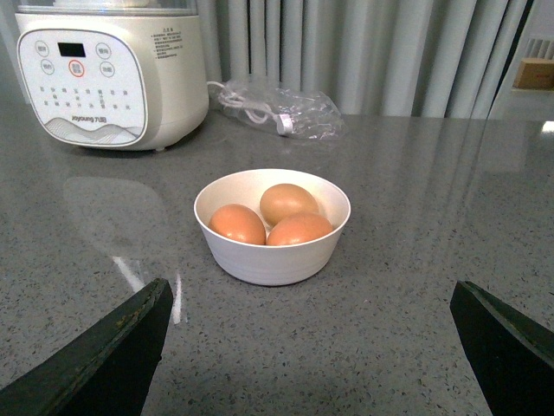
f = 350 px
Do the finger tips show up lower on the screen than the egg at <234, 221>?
yes
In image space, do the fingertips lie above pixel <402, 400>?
yes
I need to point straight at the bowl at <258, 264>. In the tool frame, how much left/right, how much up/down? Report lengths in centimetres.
left 2.1 cm and down 7.8 cm
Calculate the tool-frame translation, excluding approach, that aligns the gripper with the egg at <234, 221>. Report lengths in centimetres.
left 4.0 cm and down 6.3 cm
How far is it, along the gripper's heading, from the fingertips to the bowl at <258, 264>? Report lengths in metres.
about 0.109 m
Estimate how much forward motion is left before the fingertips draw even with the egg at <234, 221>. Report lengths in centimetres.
about 14.0 cm
